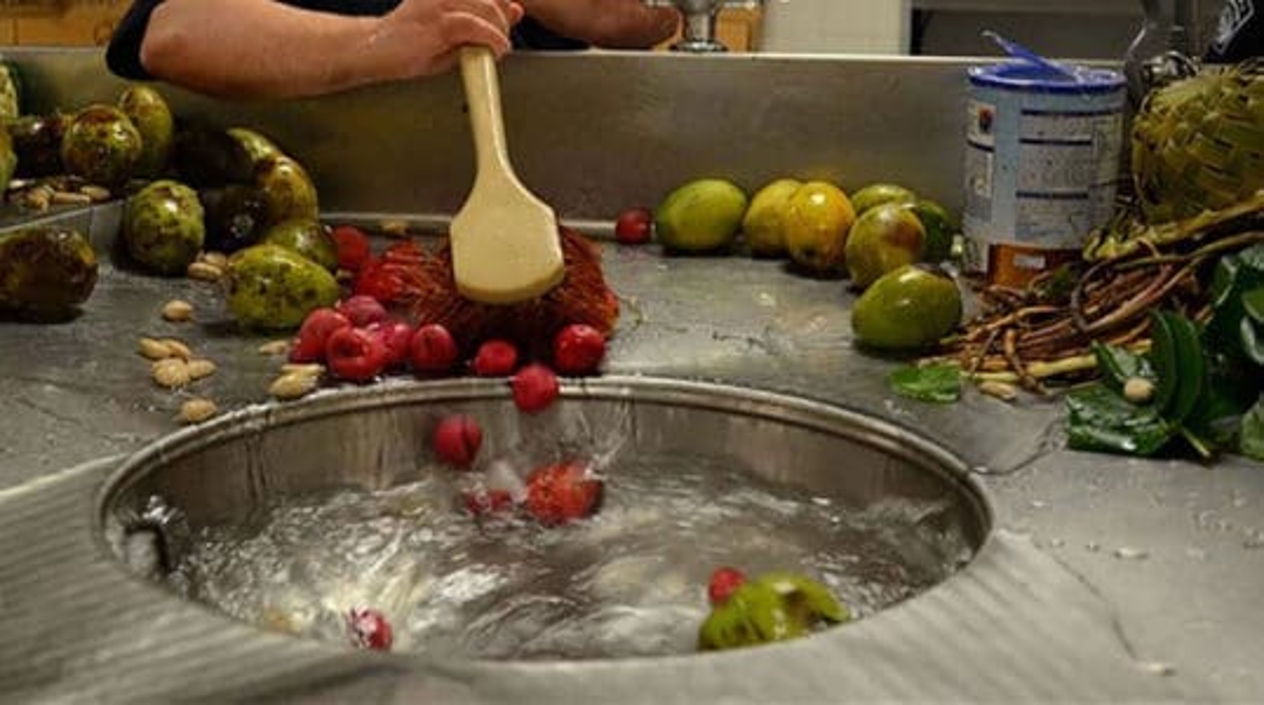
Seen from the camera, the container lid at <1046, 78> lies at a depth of 2.02m.
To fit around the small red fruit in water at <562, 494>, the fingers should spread 0.04m.
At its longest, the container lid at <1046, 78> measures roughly 0.12m.
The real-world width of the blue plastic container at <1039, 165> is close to 0.12m.
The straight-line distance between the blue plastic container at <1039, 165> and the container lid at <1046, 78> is 0.09m.
